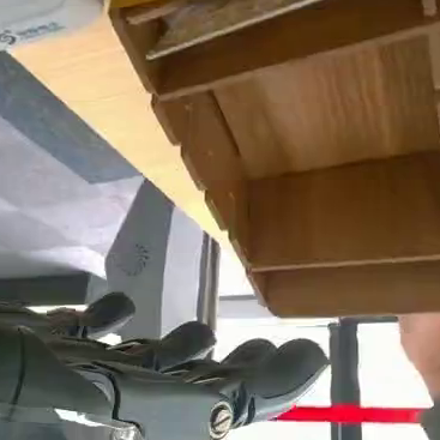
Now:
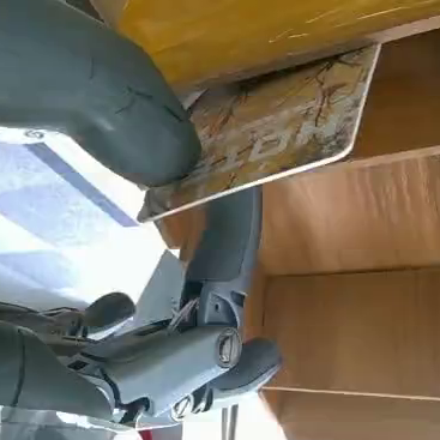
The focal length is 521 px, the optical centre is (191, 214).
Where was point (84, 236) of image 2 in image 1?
[50, 196]
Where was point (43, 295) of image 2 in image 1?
[15, 261]
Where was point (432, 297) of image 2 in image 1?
[388, 185]
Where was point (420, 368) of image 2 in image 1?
[380, 240]
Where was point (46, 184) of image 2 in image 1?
[8, 143]
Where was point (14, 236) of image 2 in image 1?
out of view
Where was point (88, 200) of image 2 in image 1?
[53, 159]
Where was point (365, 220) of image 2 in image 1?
[332, 120]
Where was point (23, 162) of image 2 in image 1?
out of view
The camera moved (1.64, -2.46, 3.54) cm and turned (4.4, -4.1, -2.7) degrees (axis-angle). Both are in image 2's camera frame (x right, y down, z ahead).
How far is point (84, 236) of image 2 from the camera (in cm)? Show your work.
Match in image 1: (50, 196)
Lens distortion: small
Corrected for the turn = (50, 196) rotated by (-4.4, 4.1, 2.7) degrees = (89, 230)
Disparity in y = 230 - 236 = -6 px, too small to triangulate
Depth by eye ≈ 224.5 cm
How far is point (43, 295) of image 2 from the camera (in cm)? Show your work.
Match in image 1: (15, 261)
Lens distortion: small
Corrected for the turn = (15, 261) rotated by (-4.4, 4.1, 2.7) degrees = (51, 293)
Disparity in x = 51 - 43 = 8 px, too small to triangulate
Depth by eye ≈ 310.8 cm
